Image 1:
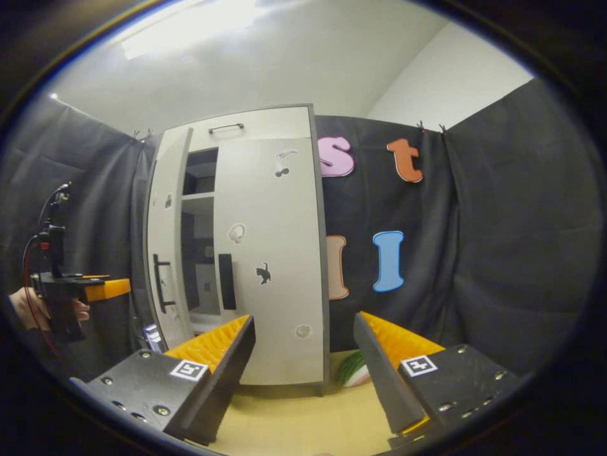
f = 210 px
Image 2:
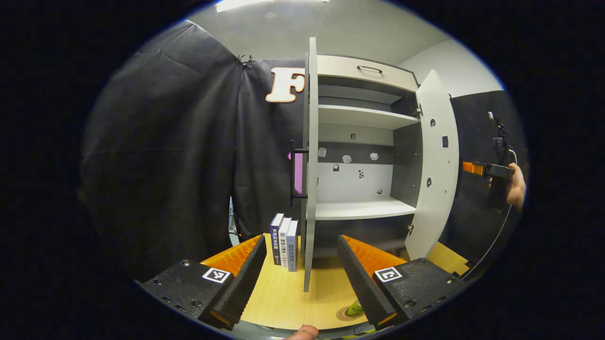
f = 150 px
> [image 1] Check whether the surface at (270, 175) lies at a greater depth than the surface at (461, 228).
No.
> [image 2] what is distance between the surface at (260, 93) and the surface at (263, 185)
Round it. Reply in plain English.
That's roughly 64 centimeters.
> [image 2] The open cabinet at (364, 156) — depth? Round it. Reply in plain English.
Somewhere near 74 centimeters.
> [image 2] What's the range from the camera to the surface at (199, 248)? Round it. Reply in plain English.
I'd estimate 49 centimeters.
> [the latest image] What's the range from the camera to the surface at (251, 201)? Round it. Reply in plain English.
It's about 85 centimeters away.
